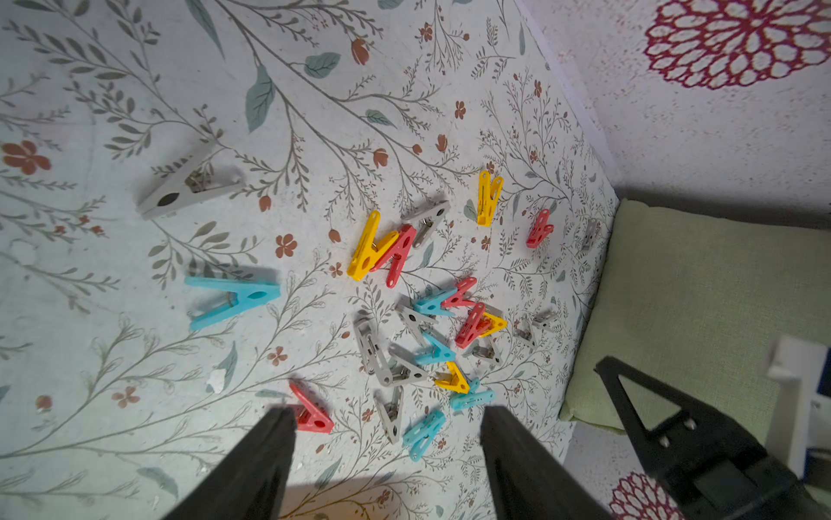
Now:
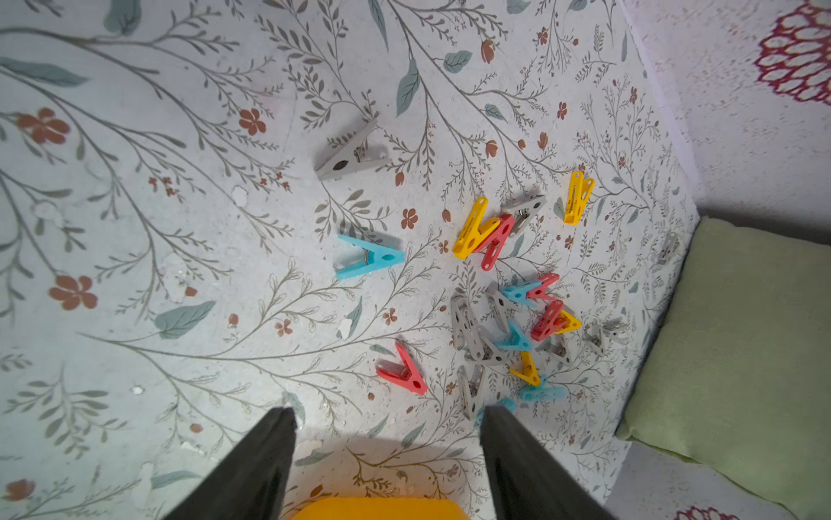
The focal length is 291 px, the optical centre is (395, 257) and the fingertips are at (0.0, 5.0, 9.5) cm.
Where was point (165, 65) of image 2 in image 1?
out of view
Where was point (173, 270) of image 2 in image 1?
out of view
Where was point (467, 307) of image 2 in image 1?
[371, 331]
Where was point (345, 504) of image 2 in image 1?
out of view
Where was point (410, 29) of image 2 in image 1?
[252, 30]
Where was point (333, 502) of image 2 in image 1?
out of view
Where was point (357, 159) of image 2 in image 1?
[192, 189]
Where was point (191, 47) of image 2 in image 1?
out of view
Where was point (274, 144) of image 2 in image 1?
[68, 182]
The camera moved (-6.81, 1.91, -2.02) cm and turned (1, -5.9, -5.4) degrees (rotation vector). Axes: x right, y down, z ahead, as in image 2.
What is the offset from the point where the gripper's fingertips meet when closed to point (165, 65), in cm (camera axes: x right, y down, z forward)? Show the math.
In image 1: out of view, so can't triangulate
Depth by eye ≈ 14.5 cm
Right of the camera ≈ -11.4 cm
Down from the camera ≈ -9.0 cm
Offset = (right, down, depth) - fingertips = (-11.4, -9.0, 14.5) - (0.0, 5.0, 9.5) = (-11.4, -14.0, 5.0) cm
Would the fingertips close on that exact spot? no
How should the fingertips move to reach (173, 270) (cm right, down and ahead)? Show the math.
In image 1: out of view, so can't triangulate
Depth by eye ≈ 16.6 cm
Right of the camera ≈ -12.6 cm
Down from the camera ≈ 0.6 cm
Offset = (right, down, depth) - fingertips = (-12.6, 0.6, 16.6) - (0.0, 5.0, 9.5) = (-12.6, -4.4, 7.1) cm
Would the fingertips close on that exact spot? no
